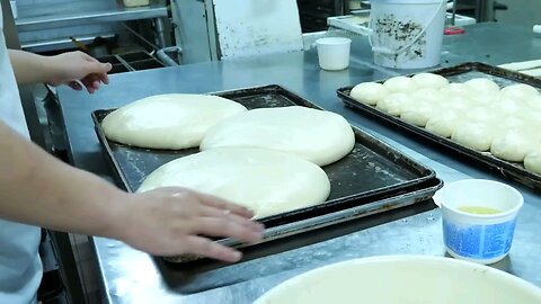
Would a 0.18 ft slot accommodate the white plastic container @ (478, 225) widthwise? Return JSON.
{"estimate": false}
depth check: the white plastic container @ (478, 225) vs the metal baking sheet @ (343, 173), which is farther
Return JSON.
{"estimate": "metal baking sheet"}
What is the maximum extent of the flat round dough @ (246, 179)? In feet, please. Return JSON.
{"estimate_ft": 0.9}
